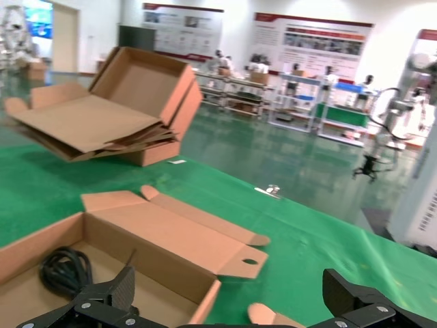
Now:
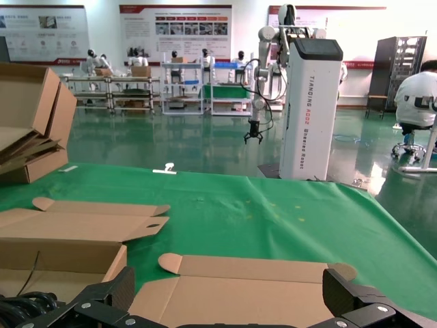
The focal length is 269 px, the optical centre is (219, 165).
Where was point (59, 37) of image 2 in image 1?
[196, 36]
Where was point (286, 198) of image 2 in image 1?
[416, 279]
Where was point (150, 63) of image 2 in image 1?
[270, 72]
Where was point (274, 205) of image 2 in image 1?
[399, 284]
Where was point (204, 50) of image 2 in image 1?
[328, 67]
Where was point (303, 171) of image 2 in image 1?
[422, 234]
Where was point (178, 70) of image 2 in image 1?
[295, 83]
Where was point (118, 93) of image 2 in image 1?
[231, 94]
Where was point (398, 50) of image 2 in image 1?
out of view
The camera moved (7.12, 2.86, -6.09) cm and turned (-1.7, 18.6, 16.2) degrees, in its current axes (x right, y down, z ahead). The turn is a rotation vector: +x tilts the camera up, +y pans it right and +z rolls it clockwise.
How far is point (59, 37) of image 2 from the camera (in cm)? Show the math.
In image 1: (196, 36)
Lens distortion: small
Without the rotation = (196, 36) rotated by (1.7, -18.6, -16.2) degrees = (59, 37)
Parallax in x = 59 - 59 = 0 px, too small to triangulate
Depth ~ 549.3 cm
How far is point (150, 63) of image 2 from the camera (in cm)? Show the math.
In image 1: (270, 72)
Lens distortion: small
Without the rotation = (270, 72) rotated by (1.7, -18.6, -16.2) degrees = (153, 64)
Parallax in x = 153 - 150 = 3 px, too small to triangulate
Depth ~ 568.4 cm
